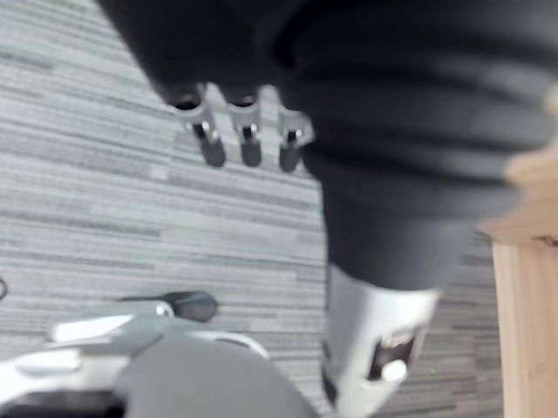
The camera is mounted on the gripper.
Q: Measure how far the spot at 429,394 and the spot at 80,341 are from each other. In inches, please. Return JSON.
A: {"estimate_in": 34.5}
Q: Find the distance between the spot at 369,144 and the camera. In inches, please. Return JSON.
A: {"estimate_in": 2.0}
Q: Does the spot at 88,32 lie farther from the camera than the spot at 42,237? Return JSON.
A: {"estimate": true}
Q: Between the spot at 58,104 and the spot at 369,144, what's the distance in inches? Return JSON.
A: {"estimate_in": 28.5}
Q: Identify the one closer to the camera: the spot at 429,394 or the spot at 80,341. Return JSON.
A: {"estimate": "spot at 80,341"}
